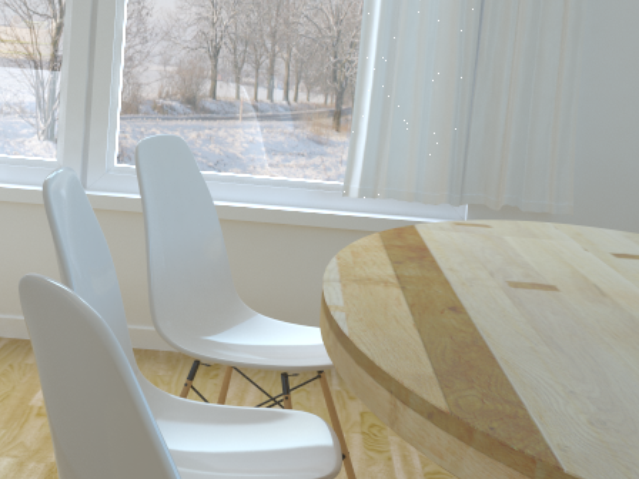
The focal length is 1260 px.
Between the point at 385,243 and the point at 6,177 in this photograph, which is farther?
the point at 6,177

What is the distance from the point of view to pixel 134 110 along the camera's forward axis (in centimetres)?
447

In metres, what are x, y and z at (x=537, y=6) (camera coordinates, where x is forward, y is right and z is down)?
(4.26, 0.73, -0.79)

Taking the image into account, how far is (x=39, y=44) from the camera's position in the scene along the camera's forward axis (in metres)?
4.43

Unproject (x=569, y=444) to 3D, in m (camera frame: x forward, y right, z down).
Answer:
(1.39, 0.27, 0.22)

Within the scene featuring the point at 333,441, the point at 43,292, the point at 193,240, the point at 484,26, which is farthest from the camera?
the point at 484,26

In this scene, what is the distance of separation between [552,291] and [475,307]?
0.84 ft

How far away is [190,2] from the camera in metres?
4.41

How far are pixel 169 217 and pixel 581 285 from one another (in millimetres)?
953

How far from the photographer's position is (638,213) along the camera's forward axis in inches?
175

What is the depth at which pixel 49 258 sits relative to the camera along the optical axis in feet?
14.6

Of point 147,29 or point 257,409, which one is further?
point 147,29

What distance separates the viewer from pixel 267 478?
1.96 m

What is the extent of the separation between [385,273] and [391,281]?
0.08 m

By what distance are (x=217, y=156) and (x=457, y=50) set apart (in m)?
0.93

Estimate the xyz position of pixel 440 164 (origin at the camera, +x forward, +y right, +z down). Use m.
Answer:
(4.29, 0.41, -0.25)

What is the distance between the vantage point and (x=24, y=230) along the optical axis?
4438 millimetres

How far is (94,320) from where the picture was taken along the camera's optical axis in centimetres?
105

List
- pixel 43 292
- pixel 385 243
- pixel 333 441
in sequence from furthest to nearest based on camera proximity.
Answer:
pixel 385 243
pixel 333 441
pixel 43 292

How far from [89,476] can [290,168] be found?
3402 mm

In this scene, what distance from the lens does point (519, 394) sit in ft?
5.15

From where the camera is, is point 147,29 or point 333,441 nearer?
point 333,441

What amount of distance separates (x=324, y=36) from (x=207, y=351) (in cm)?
199
